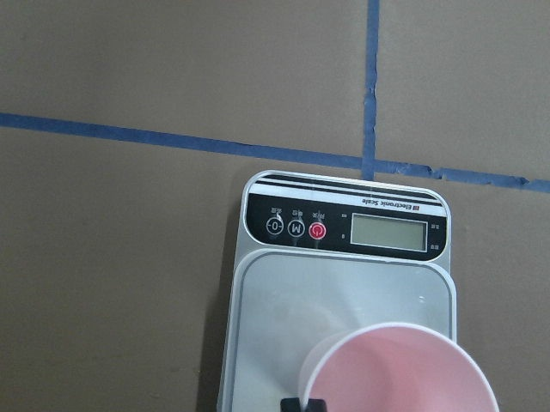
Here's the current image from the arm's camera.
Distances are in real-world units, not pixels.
| distance from pixel [375, 43] to pixel [257, 77] | 10.1 cm. |
| closer to viewer pixel [257, 77] vs pixel [252, 350] | Pixel [252, 350]. |
| range to pixel [259, 96] | 30.4 cm. |
